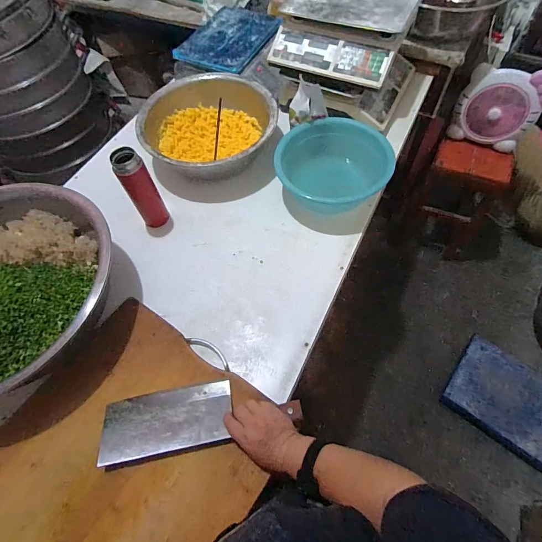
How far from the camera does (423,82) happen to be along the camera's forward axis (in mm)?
1066

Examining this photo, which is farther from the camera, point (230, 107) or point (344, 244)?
point (230, 107)

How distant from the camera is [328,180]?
808mm

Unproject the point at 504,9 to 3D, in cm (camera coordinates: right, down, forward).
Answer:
(117.9, -132.2, 168.9)

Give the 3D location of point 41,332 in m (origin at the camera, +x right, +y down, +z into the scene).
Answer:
(-0.411, 0.110, 0.599)

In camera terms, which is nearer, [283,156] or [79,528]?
[79,528]

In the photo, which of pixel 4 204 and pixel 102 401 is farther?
pixel 4 204

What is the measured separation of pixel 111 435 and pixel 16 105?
4.769ft

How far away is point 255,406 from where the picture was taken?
0.57 meters

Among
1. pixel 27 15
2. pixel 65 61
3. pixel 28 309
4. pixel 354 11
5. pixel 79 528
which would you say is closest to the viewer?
pixel 79 528

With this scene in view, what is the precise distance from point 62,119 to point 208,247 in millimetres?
1238

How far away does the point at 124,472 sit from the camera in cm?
57.3

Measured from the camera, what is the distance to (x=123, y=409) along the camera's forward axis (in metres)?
0.61

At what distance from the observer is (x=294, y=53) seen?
89.8 centimetres

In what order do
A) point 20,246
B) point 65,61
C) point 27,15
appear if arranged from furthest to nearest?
point 65,61 → point 27,15 → point 20,246

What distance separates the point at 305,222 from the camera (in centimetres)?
83.2

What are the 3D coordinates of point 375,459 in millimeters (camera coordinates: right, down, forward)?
(142, 255, 452)

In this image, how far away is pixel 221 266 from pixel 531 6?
1.95 m

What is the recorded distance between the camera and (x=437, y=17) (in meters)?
1.02

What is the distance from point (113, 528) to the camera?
53.0 centimetres

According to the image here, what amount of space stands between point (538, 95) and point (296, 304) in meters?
1.09

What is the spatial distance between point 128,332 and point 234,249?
0.30m

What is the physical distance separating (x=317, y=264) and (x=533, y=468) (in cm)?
109.3
